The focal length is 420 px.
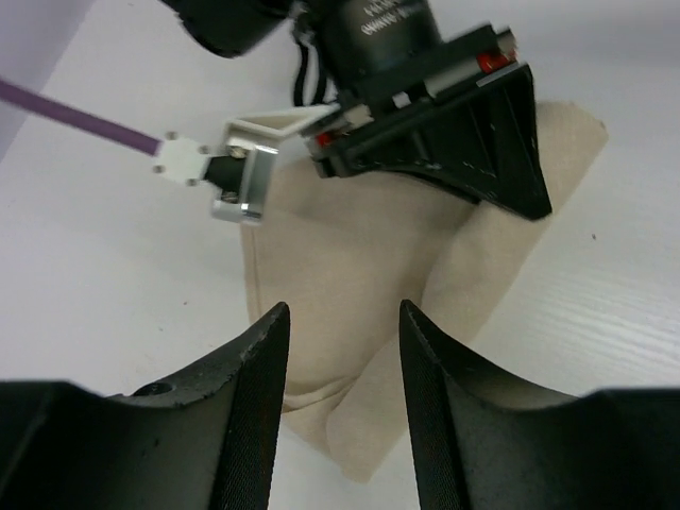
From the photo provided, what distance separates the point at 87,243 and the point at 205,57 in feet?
0.678

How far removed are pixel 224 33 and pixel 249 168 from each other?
0.316 feet

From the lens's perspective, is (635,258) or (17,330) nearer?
(635,258)

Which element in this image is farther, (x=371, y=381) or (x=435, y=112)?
(x=371, y=381)

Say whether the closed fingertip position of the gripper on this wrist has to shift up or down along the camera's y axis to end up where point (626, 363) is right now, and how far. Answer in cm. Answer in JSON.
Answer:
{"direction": "down", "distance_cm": 3.6}

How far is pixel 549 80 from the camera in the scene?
0.264 metres

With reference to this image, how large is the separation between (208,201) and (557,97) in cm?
26.5

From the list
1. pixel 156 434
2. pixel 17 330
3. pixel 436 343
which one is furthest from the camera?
pixel 17 330

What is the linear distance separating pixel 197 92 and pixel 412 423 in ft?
1.197

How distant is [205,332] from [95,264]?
14.6 cm

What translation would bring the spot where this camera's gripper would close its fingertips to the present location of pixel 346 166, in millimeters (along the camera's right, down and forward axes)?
(2, -57, 27)

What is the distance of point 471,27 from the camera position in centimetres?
29.5

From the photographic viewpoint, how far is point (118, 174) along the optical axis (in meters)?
0.393

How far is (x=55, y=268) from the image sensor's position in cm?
39.0

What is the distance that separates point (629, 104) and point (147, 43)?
44.3cm

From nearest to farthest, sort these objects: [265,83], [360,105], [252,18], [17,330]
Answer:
1. [360,105]
2. [252,18]
3. [265,83]
4. [17,330]

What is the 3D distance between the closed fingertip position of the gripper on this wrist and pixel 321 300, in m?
0.135

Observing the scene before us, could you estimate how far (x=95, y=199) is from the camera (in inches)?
15.60

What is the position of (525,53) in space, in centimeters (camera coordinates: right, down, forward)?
(12.0, -13.5, 27.5)

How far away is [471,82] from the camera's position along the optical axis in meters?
0.180

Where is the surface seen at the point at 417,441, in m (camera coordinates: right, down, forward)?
(0.020, 0.051, 0.115)

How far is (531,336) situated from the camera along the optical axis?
0.231 m

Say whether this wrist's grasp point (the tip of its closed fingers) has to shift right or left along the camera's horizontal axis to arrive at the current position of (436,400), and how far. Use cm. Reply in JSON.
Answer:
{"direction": "right", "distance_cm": 2.2}

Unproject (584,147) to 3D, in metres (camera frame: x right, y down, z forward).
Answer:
(0.132, -0.061, 0.229)

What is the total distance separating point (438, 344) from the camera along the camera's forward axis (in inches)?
4.16

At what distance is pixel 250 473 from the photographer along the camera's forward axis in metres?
0.089
